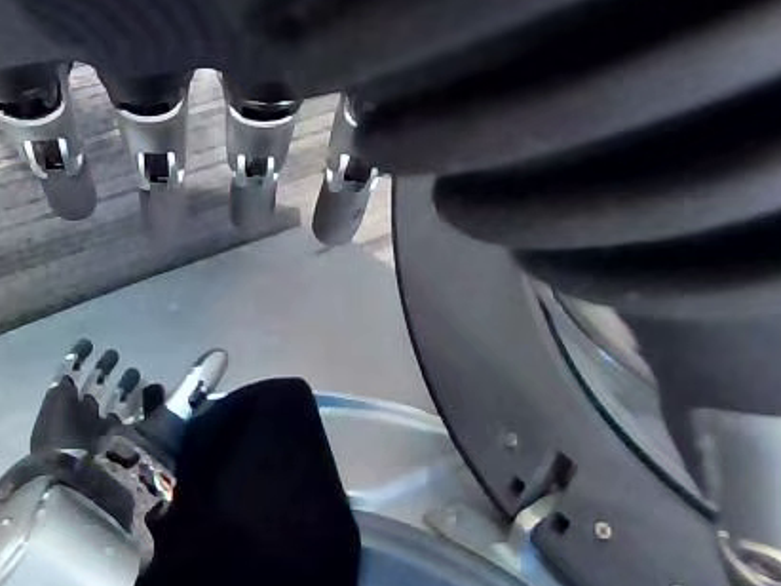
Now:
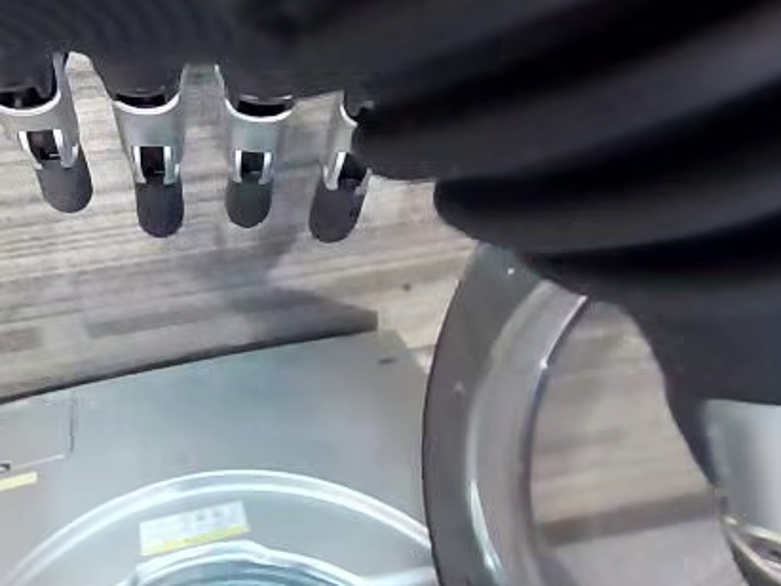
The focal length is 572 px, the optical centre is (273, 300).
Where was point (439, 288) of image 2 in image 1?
hidden
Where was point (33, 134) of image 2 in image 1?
on the gripper
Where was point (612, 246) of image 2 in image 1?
on the gripper
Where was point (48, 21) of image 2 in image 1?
on the gripper
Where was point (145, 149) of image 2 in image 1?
on the gripper
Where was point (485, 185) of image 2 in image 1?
on the gripper
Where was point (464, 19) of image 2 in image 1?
on the gripper
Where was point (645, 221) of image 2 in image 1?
on the gripper
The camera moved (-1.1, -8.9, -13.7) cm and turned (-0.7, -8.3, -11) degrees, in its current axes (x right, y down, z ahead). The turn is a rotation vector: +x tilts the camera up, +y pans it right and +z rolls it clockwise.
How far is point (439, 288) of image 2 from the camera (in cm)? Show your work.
Same point in image 1: hidden, so can't triangulate
Depth by eye ≈ 75.2 cm
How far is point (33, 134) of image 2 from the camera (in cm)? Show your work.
Same point in image 1: it moves with the camera, so can't triangulate
Depth by eye ≈ 15.5 cm
